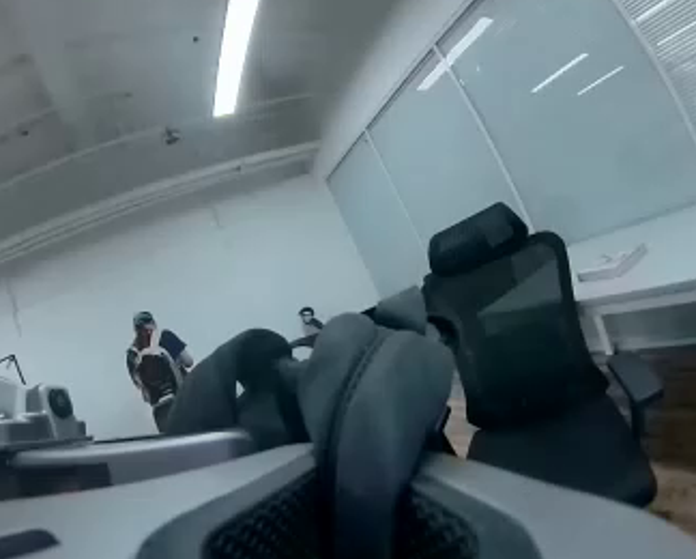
### Which is the far one, the person located at [149, 362] or the surface at [271, 209]? It may not be in the frame, in which case answer 'missing'.
the surface at [271, 209]

### From where this photo was taken, how far away is the surface at [598, 162]? No need to be exact.
1.3 meters

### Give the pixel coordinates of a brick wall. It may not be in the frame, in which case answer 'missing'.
missing

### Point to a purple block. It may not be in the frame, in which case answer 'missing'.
missing

